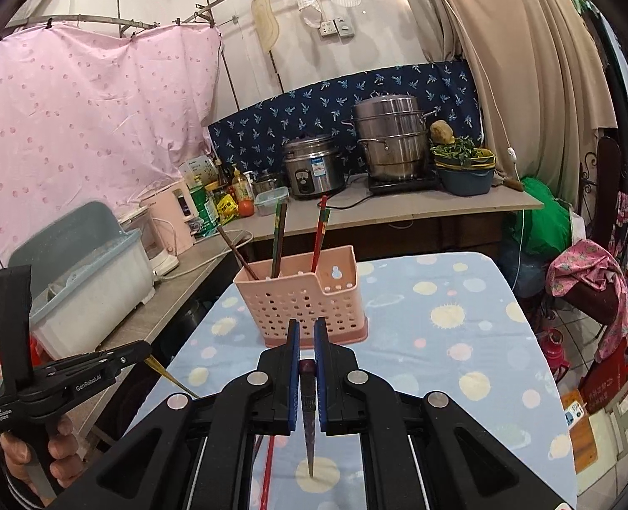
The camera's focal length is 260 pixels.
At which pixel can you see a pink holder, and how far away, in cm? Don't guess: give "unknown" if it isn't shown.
(301,298), 37.0 centimetres
